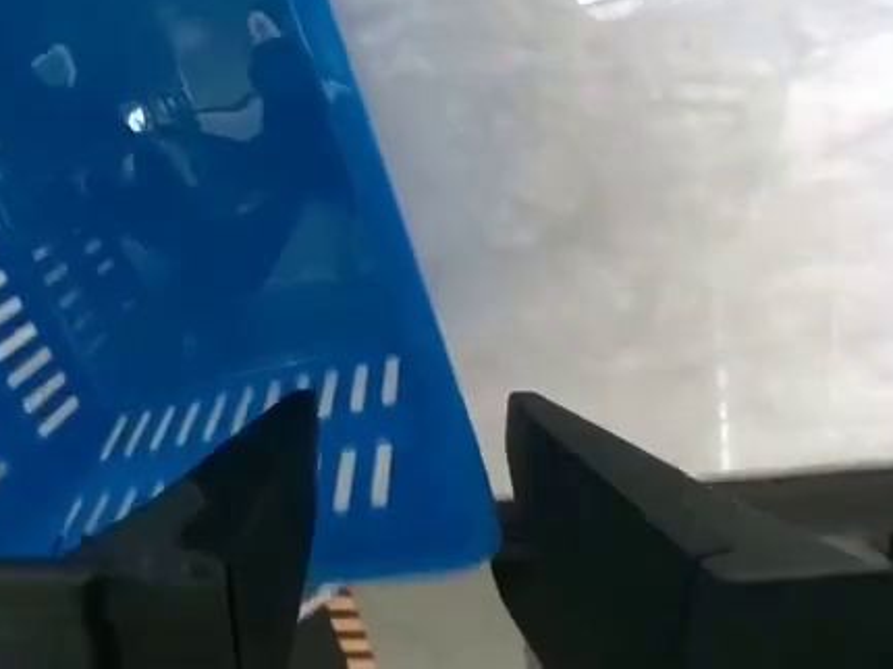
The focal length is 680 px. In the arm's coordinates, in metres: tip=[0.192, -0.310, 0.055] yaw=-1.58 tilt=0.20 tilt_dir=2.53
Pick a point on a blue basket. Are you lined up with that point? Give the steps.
Blue basket: at (77, 233)
Where the gripper would land: (425, 251)
Offset right in the picture: about -0.096 m
Offset up in the picture: about -0.005 m (measured parallel to the ground, though from here the point appears above the landing spot)
Picture right, in the arm's axes = (cos(yaw), sin(yaw)) = (cos(-1.58), sin(-1.58)) = (-0.009, -1.000)
Picture up, in the arm's axes = (-sin(yaw), cos(yaw)) = (1.000, -0.009)
Move = offset right * picture right + offset up * picture up = -0.096 * (-0.009, -1.000) + (-0.005) * (1.000, -0.009) = (-0.004, 0.096) m
New position = tip + move = (0.192, -0.310) + (-0.004, 0.096) = (0.188, -0.214) m
Length of the move = sqrt((-0.004)^2 + 0.096^2) = 0.096 m
Lined up (within 0.02 m)? 0.096 >= 0.02, so no
